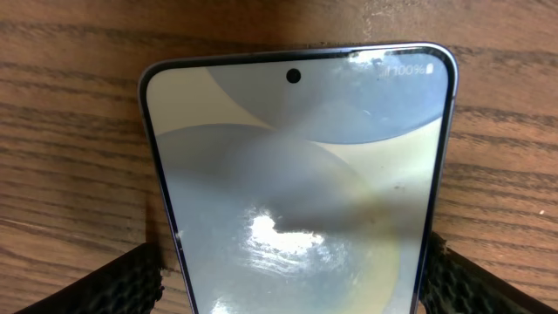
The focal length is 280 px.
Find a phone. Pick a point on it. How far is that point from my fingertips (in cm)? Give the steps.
Where the fingertips would meet: at (277, 257), depth ≈ 9.5 cm
Phone: at (297, 135), depth ≈ 7.4 cm
Forward = object depth − fingertip depth = 7.4 − 9.5 = -2.1 cm
Right of the fingertips ≈ 0.6 cm
Down from the fingertips ≈ -3.9 cm
Distance = √(forward² + right² + down²) = √((-2.1)² + 0.6² + (-3.9)²) = 4.5 cm
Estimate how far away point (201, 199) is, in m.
0.08
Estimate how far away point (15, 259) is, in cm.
9.9
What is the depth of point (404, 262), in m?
0.09
